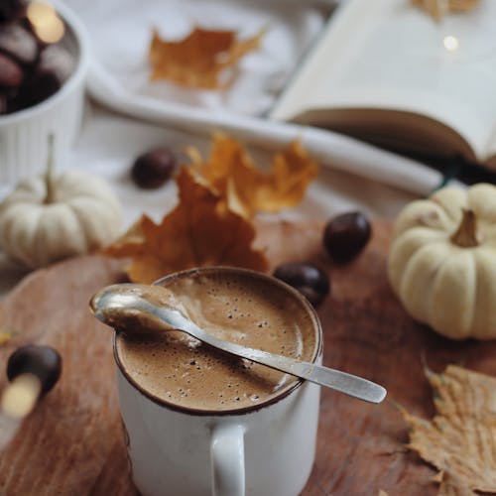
Measured point to point, the rim of mug seen at (241, 409) and the glossy nut seen at (305, 280) are 16 cm apart.
A ruler laid along the metal spoon would read about 12 cm.
Checking the glossy nut seen at (305, 280) against the rim of mug, the farther from the camera turns out to be the glossy nut.
Based on the photo, the length of the spoon handle seen at (286, 362) is estimated at 9 cm.
Of the dried autumn leaf seen at (190, 235) and the metal spoon, the shallower in depth is the metal spoon.
The true width of the rim of mug is 7 cm.
